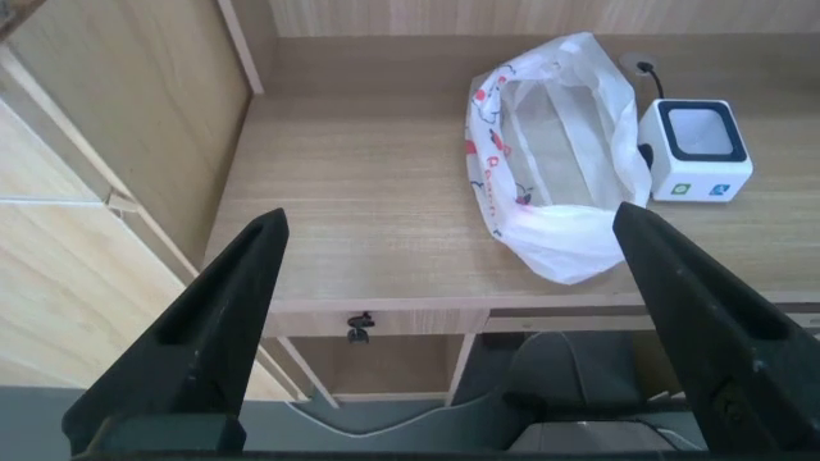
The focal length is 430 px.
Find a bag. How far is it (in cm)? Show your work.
Position in the image: (551, 154)
Edges: (469, 180), (638, 146)
Span in the image = sqrt((638 - 469)^2 + (180 - 146)^2) = 172 px
Real span ≈ 20.6 cm
Distance = focal length * real span / span in the image = 430 * 20.6 / 172 = 51.5 cm
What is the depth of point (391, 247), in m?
0.477
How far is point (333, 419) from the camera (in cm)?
104.8
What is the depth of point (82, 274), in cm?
48.9
